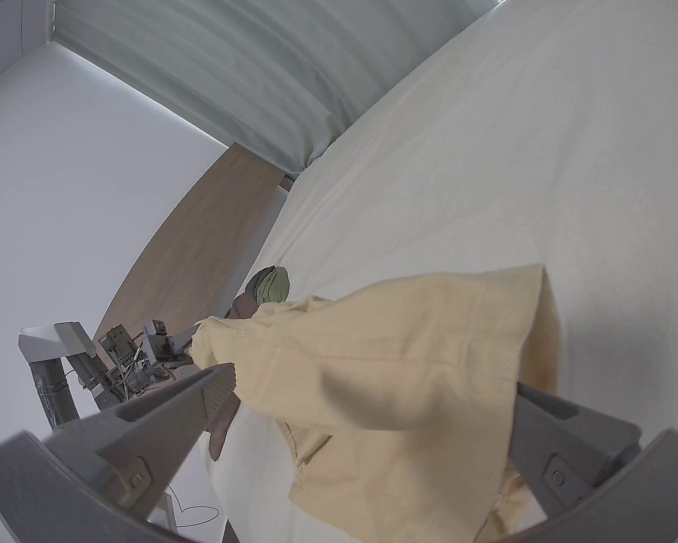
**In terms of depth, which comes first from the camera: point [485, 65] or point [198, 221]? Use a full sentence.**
Between point [485, 65] and point [198, 221], the one more in the foreground is point [485, 65].

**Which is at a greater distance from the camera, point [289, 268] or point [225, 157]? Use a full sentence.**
Of point [289, 268] and point [225, 157], the one sitting further away is point [225, 157].

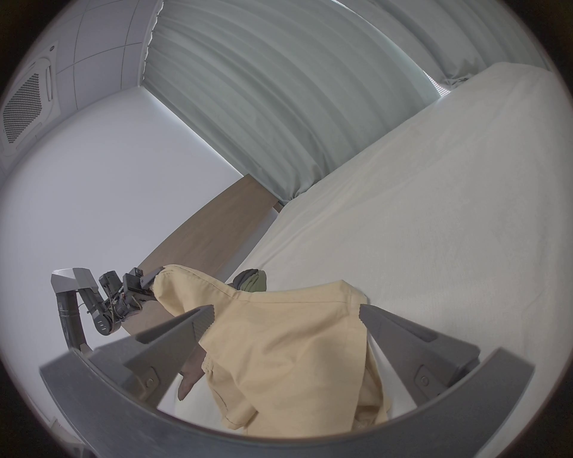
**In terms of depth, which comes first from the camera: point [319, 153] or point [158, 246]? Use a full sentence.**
Between point [319, 153] and point [158, 246], the one more in the foreground is point [158, 246].

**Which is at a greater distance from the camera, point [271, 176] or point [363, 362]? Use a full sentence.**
Of point [271, 176] and point [363, 362], the one sitting further away is point [271, 176].

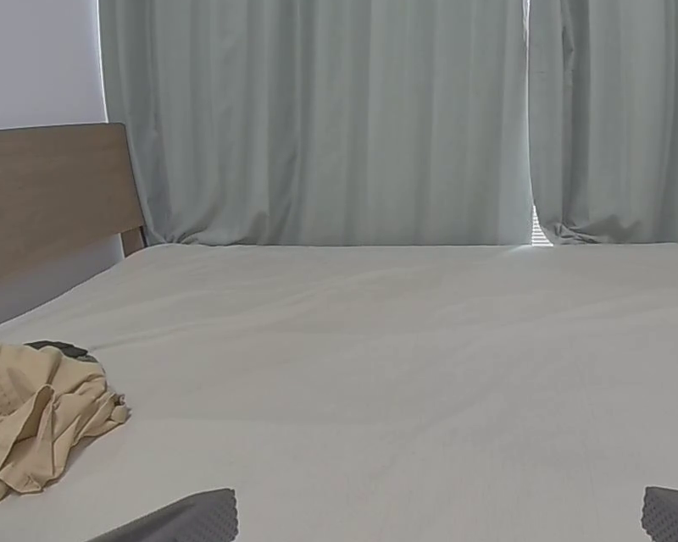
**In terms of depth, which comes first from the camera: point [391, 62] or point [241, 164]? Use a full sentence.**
Between point [391, 62] and point [241, 164], the one more in the foreground is point [391, 62].

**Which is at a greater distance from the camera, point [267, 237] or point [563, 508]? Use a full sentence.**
Of point [267, 237] and point [563, 508], the one sitting further away is point [267, 237].

